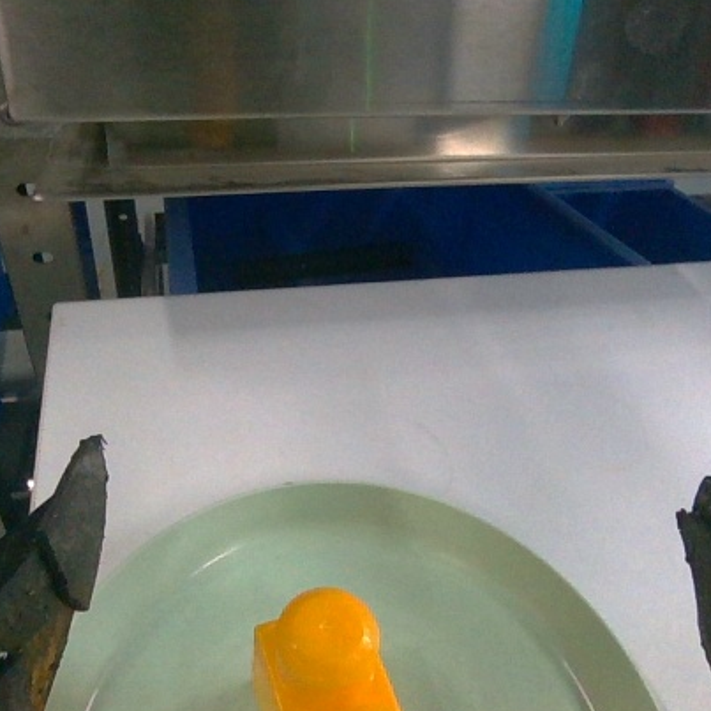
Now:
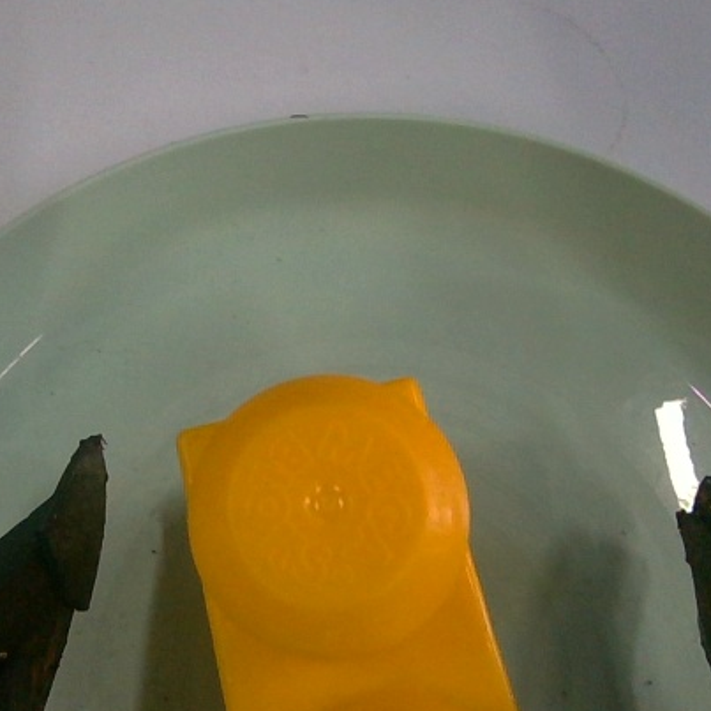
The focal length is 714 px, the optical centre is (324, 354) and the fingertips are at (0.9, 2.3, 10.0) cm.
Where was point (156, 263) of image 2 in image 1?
[216, 560]
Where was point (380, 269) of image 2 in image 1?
[334, 559]
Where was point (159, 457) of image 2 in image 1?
[222, 664]
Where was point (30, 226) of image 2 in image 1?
[161, 540]
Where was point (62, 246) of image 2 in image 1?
[171, 552]
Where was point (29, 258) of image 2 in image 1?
[155, 558]
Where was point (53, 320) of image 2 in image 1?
[162, 593]
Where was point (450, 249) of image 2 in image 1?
[370, 548]
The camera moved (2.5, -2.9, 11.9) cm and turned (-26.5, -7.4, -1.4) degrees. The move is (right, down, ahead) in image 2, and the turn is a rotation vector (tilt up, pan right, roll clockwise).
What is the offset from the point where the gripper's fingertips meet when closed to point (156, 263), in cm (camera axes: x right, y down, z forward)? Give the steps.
Match in image 1: (216, 560)
Lens distortion: small
Without the rotation = (216, 560) rotated by (26.5, 7.4, 1.4) degrees = (311, 221)
Parallax in x = 311 - 156 = 155 px
Pixels from centre = 311 - 324 = -13 px
Depth = (focal length * move right - pixels from centre * move ahead) / parallax = (714 * 2.5 - (-13) * 11.9) / 155 = (1785 - (-154.7)) / 155 = 1939.7 / 155 = 12.5 cm
Right of the camera = (x - centre x) * depth / focal length = (156 - 324) * 12.5 / 714 = -2.9 cm
Down from the camera = (y - centre y) * depth / focal length = (263 - 354) * 12.5 / 714 = -1.6 cm
Offset = (right, down, depth) - fingertips = (-2.9, -1.6, 12.5) - (0.9, 2.3, 10.0) = (-3.8, -3.9, 2.5) cm
Is that point where the fingertips would close? no
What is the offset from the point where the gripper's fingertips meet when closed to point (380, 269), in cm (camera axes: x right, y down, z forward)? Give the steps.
Match in image 1: (334, 559)
Lens distortion: small
Without the rotation = (334, 559) rotated by (26.5, 7.4, 1.4) degrees = (426, 223)
Parallax in x = 426 - 380 = 46 px
Pixels from centre = 426 - 324 = 102 px
Depth = (focal length * move right - pixels from centre * move ahead) / parallax = (714 * 2.5 - 102 * 11.9) / 46 = (1785 - 1213.8) / 46 = 571.2 / 46 = 12.4 cm
Right of the camera = (x - centre x) * depth / focal length = (380 - 324) * 12.4 / 714 = 1.0 cm
Down from the camera = (y - centre y) * depth / focal length = (269 - 354) * 12.4 / 714 = -1.5 cm
Offset = (right, down, depth) - fingertips = (1.0, -1.5, 12.4) - (0.9, 2.3, 10.0) = (0.1, -3.8, 2.4) cm
Is that point where the fingertips would close? no
